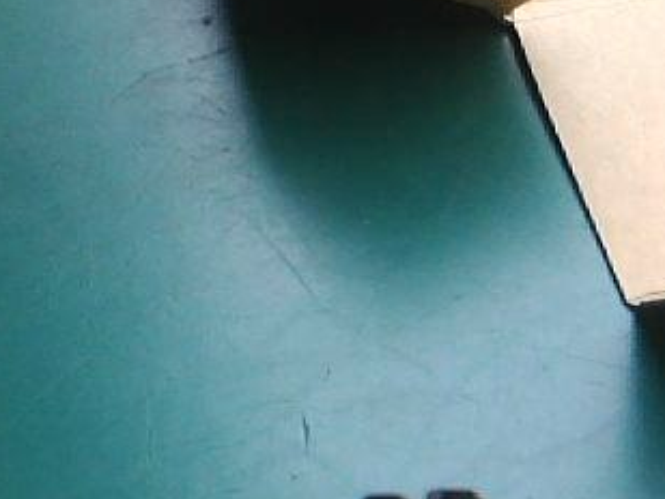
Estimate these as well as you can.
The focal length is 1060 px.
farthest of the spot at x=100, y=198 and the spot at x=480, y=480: The spot at x=100, y=198
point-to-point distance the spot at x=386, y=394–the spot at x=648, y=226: 8.9cm
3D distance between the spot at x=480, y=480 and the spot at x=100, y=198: 12.7cm
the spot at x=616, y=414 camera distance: 26.2cm
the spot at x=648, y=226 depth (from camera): 29.0cm
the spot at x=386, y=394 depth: 26.4cm
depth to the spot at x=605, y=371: 26.8cm
